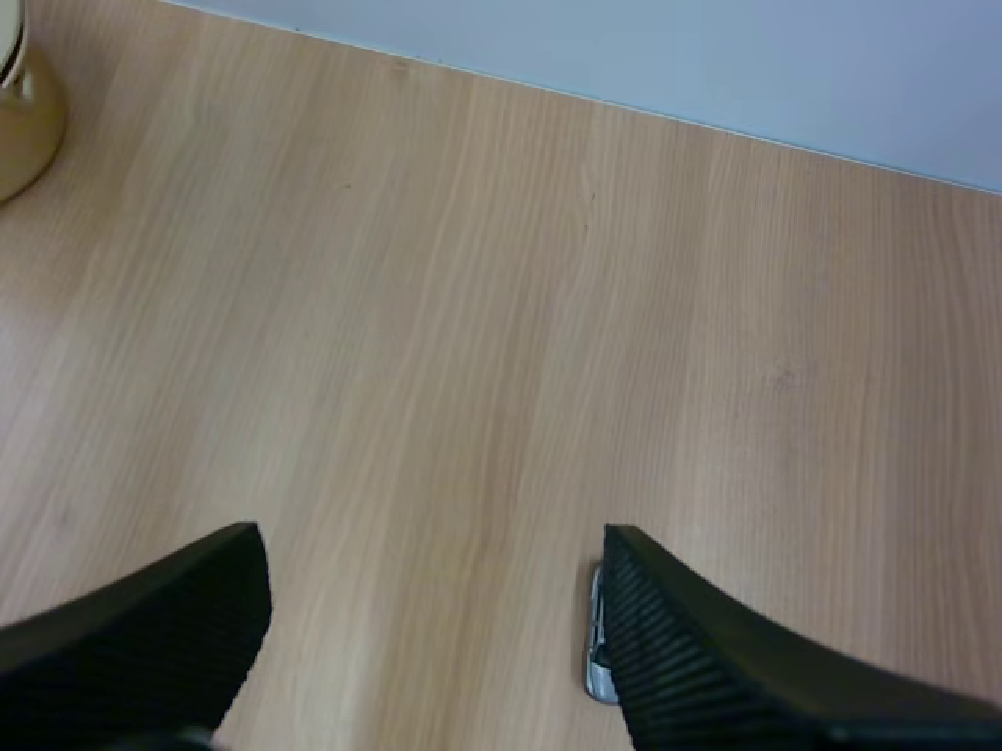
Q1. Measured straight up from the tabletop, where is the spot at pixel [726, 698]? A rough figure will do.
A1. 26 centimeters

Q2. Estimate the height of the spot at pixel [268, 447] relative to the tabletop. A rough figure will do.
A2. 0 centimeters

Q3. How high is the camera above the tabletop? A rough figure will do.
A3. 33 centimeters

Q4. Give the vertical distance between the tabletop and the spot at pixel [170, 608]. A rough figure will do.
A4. 24 centimeters

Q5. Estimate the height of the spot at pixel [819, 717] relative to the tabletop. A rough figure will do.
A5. 27 centimeters

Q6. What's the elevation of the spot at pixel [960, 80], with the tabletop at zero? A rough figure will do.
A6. 7 centimeters

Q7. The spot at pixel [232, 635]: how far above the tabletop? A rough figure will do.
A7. 22 centimeters

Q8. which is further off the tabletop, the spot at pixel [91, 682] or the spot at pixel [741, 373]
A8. The spot at pixel [91, 682]

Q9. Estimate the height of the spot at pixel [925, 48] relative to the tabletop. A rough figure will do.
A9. 9 centimeters

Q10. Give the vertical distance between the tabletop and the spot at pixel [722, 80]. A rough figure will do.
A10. 4 centimeters

